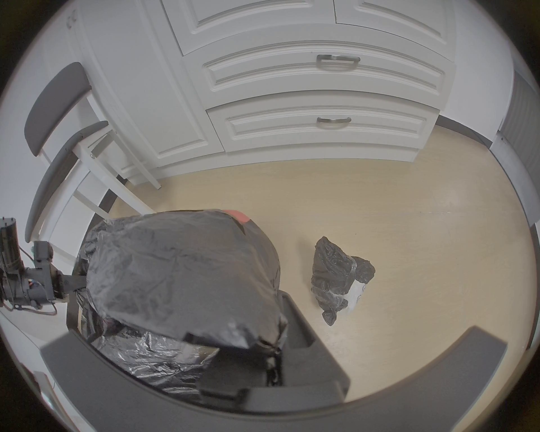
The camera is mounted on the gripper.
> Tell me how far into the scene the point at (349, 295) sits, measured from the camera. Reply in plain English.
The point at (349, 295) is at a depth of 229 millimeters.
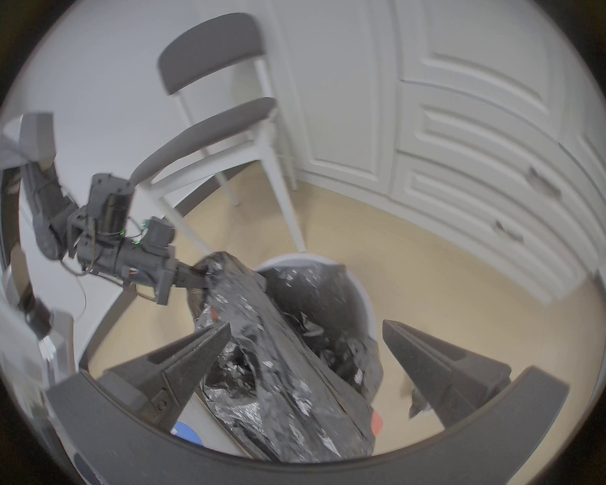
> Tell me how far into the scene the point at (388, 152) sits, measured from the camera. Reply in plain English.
The point at (388, 152) is at a depth of 415 millimeters.
